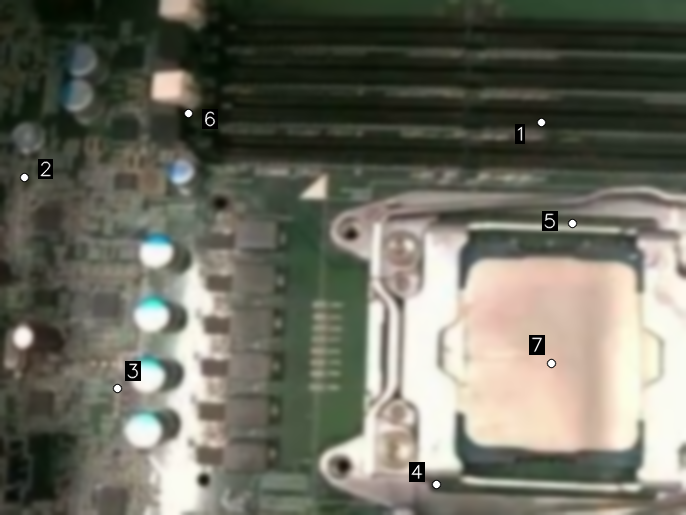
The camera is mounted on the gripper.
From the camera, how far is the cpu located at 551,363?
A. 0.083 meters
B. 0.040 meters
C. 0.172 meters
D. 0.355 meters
C. 0.172 meters
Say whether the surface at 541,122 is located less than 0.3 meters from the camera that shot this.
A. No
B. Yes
B. Yes
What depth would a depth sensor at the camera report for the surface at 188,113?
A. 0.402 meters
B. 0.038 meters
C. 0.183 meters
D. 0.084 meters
C. 0.183 meters
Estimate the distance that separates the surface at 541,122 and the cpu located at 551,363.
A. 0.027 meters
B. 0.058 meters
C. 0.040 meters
B. 0.058 meters
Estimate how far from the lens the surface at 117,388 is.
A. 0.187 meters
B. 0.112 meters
A. 0.187 meters
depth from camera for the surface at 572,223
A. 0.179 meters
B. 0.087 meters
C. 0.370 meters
A. 0.179 meters
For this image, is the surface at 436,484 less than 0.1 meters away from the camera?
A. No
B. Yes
A. No
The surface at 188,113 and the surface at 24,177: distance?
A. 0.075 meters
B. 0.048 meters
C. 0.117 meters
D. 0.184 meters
B. 0.048 meters
